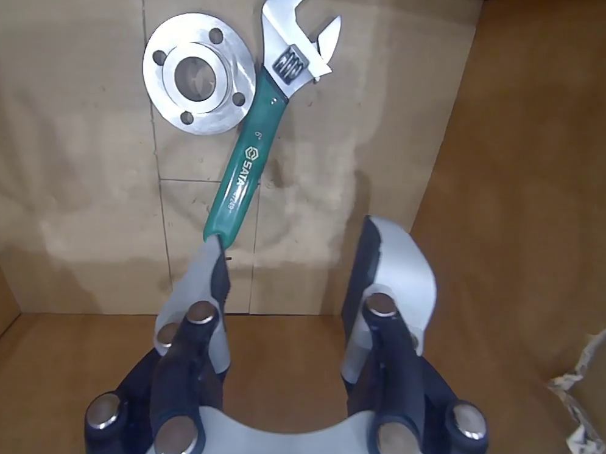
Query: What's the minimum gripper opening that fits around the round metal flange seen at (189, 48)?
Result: approximately 5.5 cm
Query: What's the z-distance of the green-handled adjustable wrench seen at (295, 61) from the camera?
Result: approximately 14.1 cm
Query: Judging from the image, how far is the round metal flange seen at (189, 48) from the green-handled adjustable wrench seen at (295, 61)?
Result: approximately 5.0 cm
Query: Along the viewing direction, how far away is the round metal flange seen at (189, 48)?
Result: approximately 13.3 cm
